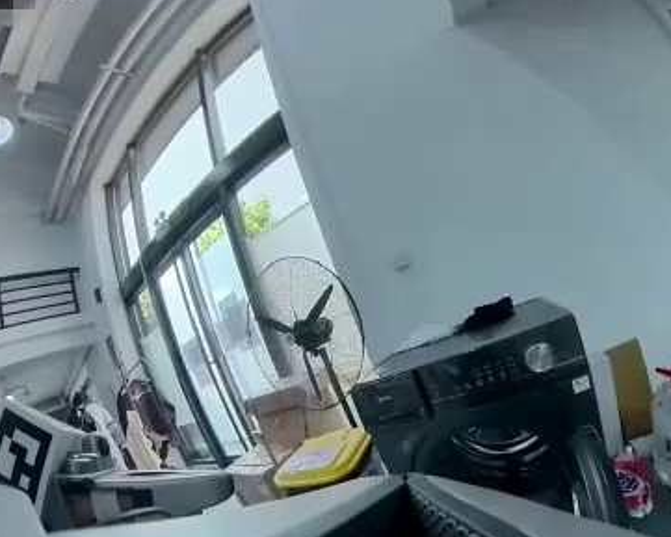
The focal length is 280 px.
Operator: What's the z-distance of pixel column 592, row 110 from the camera, in cm? Digits only.
Robot: 99.0
Operator: Compute the depth of pixel column 283, row 372 in camera coordinates. [cm] Digits only.
Robot: 225.2
Operator: Estimate how far from the lens pixel column 640, row 465 is. [cm] Digits only.
Robot: 40.2
Operator: Please compute the straight-line distance between pixel column 592, row 110 and pixel column 536, row 422. [cm] Digits only.
Robot: 150.2
Operator: Is pixel column 536, row 422 in excess of 20 cm from the lens?
Robot: Yes.
Operator: I'd like to know the distance between pixel column 248, row 162 and pixel column 266, row 407. [cm] Digits only.
Robot: 193.1
Operator: Which is farther away in this picture, pixel column 266, row 407 or pixel column 248, row 162?
Robot: pixel column 248, row 162
Operator: More than 200 cm between the camera and pixel column 556, row 125?
Robot: No.
